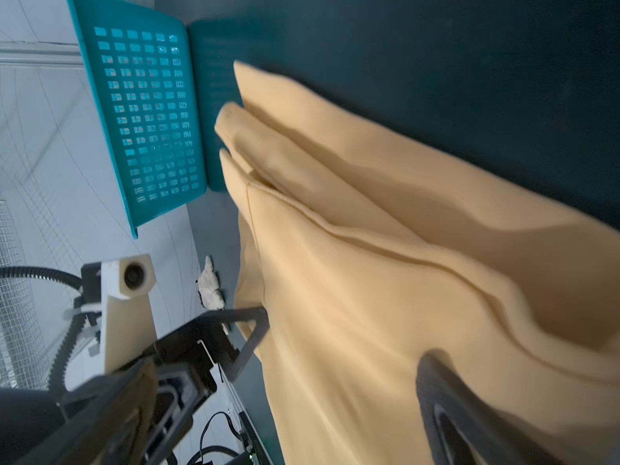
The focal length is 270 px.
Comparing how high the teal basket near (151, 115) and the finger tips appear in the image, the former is higher.
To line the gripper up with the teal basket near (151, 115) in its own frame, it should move 14.5cm left and 5.4cm up.
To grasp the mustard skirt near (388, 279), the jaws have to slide right.
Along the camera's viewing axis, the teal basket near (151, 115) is 29.0cm out.
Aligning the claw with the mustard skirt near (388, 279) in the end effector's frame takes 4.1cm right and 2.3cm up.
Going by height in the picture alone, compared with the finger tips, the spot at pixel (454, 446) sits lower.
